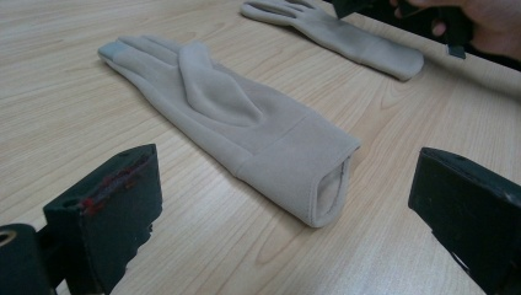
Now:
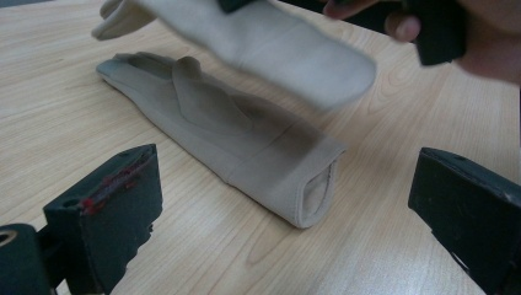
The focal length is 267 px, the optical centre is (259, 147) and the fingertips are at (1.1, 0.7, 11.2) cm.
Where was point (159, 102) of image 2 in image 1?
[164, 89]
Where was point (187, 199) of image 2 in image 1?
[193, 193]
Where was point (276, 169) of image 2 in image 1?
[288, 164]
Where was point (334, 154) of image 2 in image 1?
[348, 150]
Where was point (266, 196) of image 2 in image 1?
[277, 192]
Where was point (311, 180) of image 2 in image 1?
[325, 176]
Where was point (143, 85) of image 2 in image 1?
[147, 70]
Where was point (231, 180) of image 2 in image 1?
[240, 174]
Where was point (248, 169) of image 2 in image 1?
[259, 162]
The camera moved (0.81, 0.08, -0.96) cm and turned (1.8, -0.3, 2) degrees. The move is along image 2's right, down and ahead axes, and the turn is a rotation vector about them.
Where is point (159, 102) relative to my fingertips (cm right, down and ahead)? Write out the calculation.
Match in image 1: (164, 89)
Lens distortion: small
With the camera's turn undone = (164, 89) rotated by (-1.8, 0.3, -2) degrees = (164, 101)
Parallax in x = 164 - 159 = 5 px, too small to triangulate
Depth by eye: about 22.4 cm
Right of the camera = (x - centre x) * depth / focal length = (159 - 259) * 22.4 / 267 = -8.4 cm
Down from the camera = (y - centre y) * depth / focal length = (102 - 147) * 22.4 / 267 = -3.8 cm
From the fingertips = (right, down, depth) - fingertips = (-8.4, -3.8, 22.4) - (1.1, 0.7, 11.2) = (-9.5, -4.5, 11.2) cm
Is that point where the fingertips would close? no
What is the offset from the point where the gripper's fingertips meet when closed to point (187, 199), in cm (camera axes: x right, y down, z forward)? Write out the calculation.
Match in image 1: (193, 193)
Lens distortion: small
With the camera's turn undone = (193, 193) rotated by (-1.8, 0.3, -2) degrees = (196, 204)
Parallax in x = 196 - 187 = 9 px, too small to triangulate
Depth by eye: about 16.5 cm
Right of the camera = (x - centre x) * depth / focal length = (187 - 259) * 16.5 / 267 = -4.4 cm
Down from the camera = (y - centre y) * depth / focal length = (199 - 147) * 16.5 / 267 = 3.2 cm
From the fingertips = (right, down, depth) - fingertips = (-4.4, 3.2, 16.5) - (1.1, 0.7, 11.2) = (-5.5, 2.5, 5.3) cm
Is that point where the fingertips would close? no
